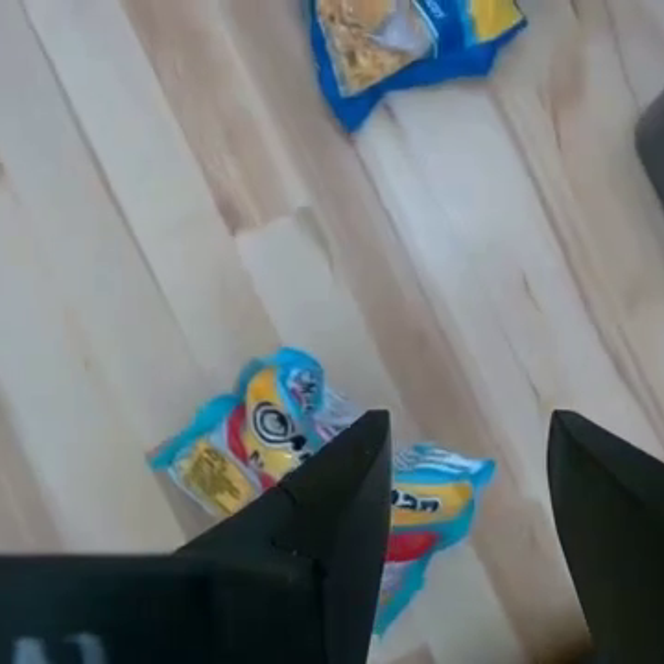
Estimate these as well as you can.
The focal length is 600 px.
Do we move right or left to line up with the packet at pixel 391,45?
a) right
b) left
b) left
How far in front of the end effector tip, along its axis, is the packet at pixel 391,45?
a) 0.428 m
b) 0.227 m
b) 0.227 m
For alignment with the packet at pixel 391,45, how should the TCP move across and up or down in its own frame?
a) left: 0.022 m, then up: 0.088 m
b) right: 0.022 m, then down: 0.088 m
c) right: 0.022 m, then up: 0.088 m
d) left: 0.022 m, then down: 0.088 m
a) left: 0.022 m, then up: 0.088 m
